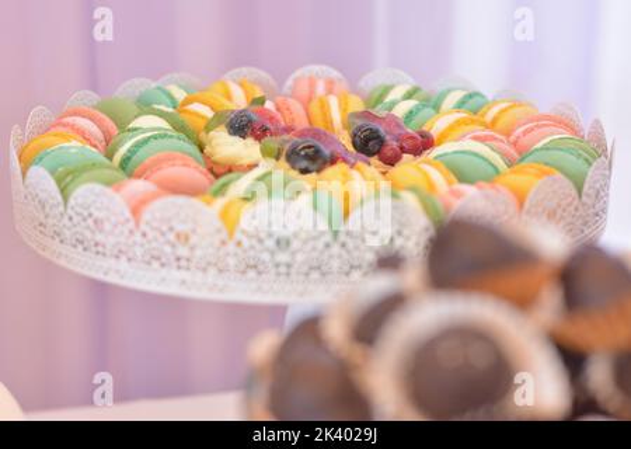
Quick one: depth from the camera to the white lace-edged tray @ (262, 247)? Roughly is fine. 70 cm.
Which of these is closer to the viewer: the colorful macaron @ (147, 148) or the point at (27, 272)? The colorful macaron @ (147, 148).
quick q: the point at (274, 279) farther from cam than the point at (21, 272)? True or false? False.
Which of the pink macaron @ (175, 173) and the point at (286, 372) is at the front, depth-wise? The point at (286, 372).
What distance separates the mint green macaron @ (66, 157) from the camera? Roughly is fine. 79 cm.
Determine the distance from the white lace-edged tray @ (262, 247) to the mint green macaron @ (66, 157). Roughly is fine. 15 cm.
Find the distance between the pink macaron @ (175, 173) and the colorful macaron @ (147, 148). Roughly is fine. 5 cm.
